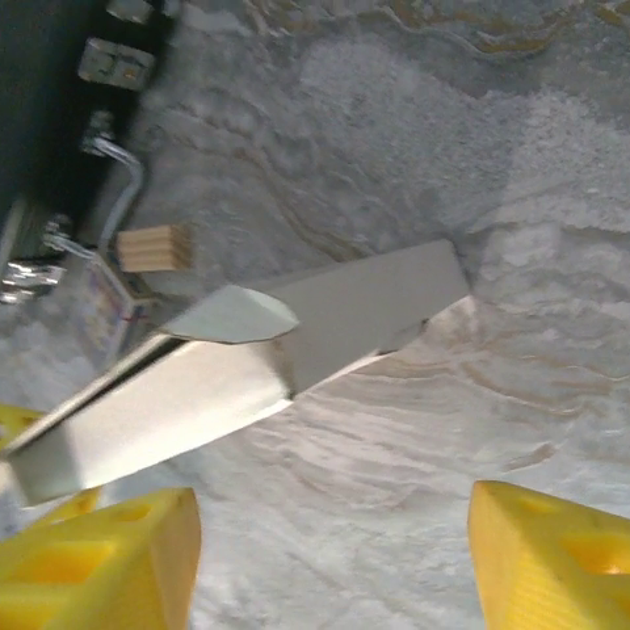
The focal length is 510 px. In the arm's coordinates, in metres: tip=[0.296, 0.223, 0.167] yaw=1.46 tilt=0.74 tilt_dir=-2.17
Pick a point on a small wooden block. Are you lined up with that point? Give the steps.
Small wooden block: pixel (162, 248)
Where the gripper would land if lowered vertically: (563, 361)
Error right in the image ≈ -0.244 m
Error up in the image ≈ 0.052 m
Image right, in the arm's axes = (cos(yaw), sin(yaw)) = (cos(1.46), sin(1.46)) = (0.111, 0.994)
Image up, in the arm's axes = (-sin(yaw), cos(yaw)) = (-0.994, 0.111)
Move = error right * image right + error up * image up = -0.244 * (0.111, 0.994) + 0.052 * (-0.994, 0.111) = (-0.079, -0.237) m
Goal = tip + move = (0.296, 0.223) + (-0.079, -0.237) = (0.217, -0.014) m
Length of the move = sqrt((-0.079)^2 + (-0.237)^2) = 0.250 m
Lined up (within 0.02 m)? 0.250 >= 0.02, so no
